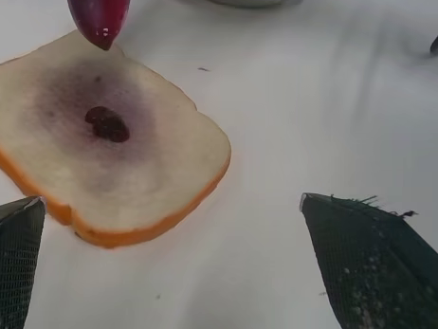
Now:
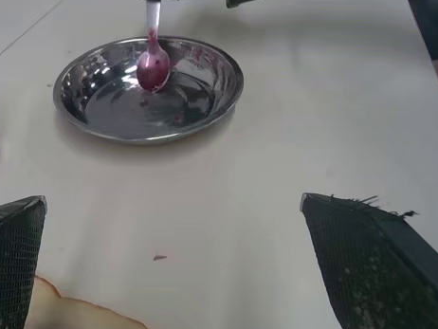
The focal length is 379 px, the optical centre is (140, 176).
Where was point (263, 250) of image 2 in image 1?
[281, 92]
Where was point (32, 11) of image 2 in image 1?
out of view
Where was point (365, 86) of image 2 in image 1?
[418, 28]
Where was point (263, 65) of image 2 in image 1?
out of view
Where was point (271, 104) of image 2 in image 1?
[331, 13]
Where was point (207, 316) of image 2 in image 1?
[225, 109]
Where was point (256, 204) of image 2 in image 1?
[288, 66]
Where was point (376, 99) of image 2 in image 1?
[422, 39]
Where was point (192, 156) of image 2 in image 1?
[251, 22]
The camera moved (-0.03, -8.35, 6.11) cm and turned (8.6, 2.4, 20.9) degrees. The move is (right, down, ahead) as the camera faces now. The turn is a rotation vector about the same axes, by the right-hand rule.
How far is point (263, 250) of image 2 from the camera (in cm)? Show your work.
Same point in image 1: (281, 92)
Lens distortion: small
With the camera's turn undone = (281, 92) rotated by (-8.6, -2.4, -20.9) degrees = (232, 110)
Disparity in y = 110 - 250 = -140 px
Pixels from centre = 110 - 176 = -66 px
Depth = (focal length × move down - pixels from centre × move ahead) / disparity = (379 × (-8.35) - (-66) × 6.11) / (-140) = (-3164.65 - (-403.26)) / (-140) = -2761.39 / (-140) = 19.7 cm
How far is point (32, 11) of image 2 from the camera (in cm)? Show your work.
Same point in image 1: out of view, so can't triangulate
Depth ≈ 46.2 cm
